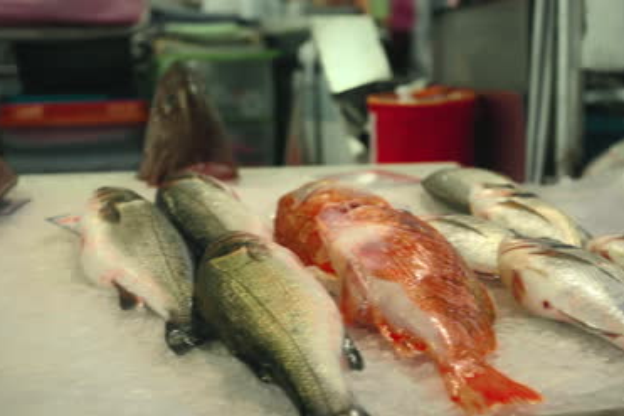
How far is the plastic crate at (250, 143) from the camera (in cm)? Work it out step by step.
Opposite edges: (226, 127), (274, 127)
True span ≈ 27.2 cm
Span in pixels = 274 − 226 = 48 px
Focal length ≈ 680 px
Depth = focal length × true span ÷ span in pixels = 680 × 27.2 ÷ 48 = 385.3 cm
